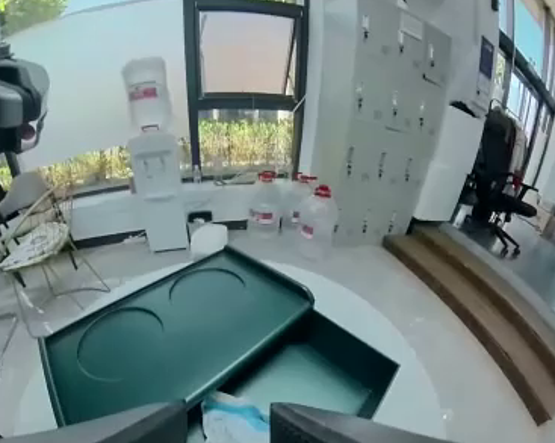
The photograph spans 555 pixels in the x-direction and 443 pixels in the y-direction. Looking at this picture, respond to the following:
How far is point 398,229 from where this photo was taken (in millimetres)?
2250

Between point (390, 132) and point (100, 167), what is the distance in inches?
100.54

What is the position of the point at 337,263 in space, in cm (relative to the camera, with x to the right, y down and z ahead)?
(49.5, 32.7, 186.5)

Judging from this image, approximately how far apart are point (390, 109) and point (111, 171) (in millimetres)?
2473

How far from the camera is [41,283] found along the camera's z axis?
1.193 m

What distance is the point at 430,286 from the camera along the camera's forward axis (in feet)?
5.668

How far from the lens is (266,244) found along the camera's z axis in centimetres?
201.4

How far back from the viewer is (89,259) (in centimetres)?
156.9

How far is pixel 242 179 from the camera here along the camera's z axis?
2.216m

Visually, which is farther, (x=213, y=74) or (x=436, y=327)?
(x=213, y=74)

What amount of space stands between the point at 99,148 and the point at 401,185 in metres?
2.759

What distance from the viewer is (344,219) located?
1998mm

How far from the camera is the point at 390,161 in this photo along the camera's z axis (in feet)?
6.270

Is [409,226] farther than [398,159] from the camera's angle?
Yes

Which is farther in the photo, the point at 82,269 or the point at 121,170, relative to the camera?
the point at 121,170

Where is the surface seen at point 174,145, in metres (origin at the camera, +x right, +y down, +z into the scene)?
(-0.672, -0.547, 1.499)

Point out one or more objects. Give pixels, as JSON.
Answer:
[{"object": "open green box", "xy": [359, 350]}, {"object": "green lid", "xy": [168, 330]}, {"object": "round white table", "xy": [424, 408]}]

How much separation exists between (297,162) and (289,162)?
99mm
